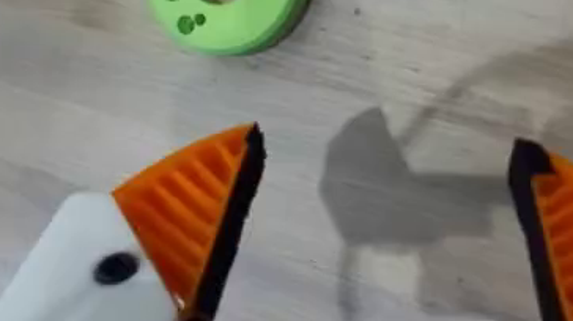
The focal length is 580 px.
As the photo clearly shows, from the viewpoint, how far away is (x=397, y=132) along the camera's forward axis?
28.9 centimetres

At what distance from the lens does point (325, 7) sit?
29.5 cm

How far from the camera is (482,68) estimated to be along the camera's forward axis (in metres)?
0.268

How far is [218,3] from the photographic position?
1.026 feet

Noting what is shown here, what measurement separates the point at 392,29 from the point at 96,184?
199mm

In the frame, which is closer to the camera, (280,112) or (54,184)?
(280,112)

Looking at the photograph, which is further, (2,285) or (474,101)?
(2,285)

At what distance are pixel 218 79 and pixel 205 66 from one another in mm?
10

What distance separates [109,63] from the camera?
349mm

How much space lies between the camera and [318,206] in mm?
310

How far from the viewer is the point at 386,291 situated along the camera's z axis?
30.1cm

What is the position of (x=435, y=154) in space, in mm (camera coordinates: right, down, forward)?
(75, -3, 283)

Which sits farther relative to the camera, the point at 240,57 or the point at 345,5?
the point at 240,57

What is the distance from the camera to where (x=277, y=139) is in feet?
1.032

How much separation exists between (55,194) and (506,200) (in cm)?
26.4

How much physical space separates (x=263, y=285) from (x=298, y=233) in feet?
0.120

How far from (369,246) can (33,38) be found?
9.28 inches

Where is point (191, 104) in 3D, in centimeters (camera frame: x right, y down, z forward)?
(-5.2, -3.2, 33.2)

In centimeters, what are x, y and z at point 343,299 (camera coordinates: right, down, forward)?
(3.1, 7.4, 31.1)

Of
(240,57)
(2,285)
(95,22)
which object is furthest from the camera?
(2,285)

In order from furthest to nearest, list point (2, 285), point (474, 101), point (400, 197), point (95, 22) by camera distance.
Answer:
1. point (2, 285)
2. point (95, 22)
3. point (400, 197)
4. point (474, 101)

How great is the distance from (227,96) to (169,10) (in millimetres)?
54

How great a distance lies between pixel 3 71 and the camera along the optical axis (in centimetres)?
37.9
